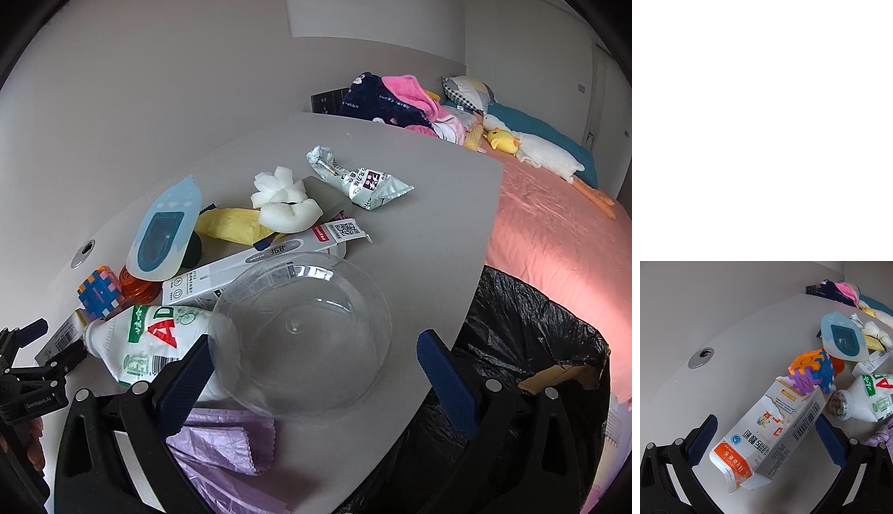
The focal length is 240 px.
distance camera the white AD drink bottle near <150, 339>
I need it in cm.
12.9 cm.
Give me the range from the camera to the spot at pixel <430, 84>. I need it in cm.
105.8 cm.
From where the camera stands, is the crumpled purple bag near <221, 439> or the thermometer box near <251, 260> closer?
The crumpled purple bag.
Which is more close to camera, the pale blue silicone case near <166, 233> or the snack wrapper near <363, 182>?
The pale blue silicone case.
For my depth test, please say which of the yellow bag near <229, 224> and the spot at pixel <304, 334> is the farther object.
The yellow bag near <229, 224>.
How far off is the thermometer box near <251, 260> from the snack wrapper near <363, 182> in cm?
14.4 cm.
